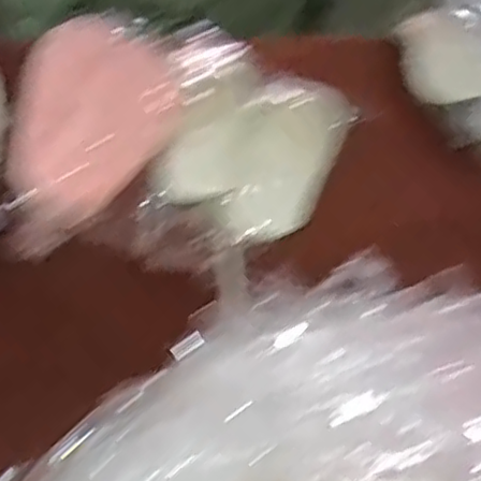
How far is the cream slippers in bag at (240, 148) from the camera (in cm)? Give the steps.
Edge pixels: (324, 84), (233, 240)
True span ≈ 20.8 cm
Span in pixels = √((324 − 233)² + (240 − 84)²) = 181 px
Focal length ≈ 730 px
Distance from the camera = focal length × true span ÷ span in pixels = 730 × 20.8 ÷ 181 = 83.9 cm
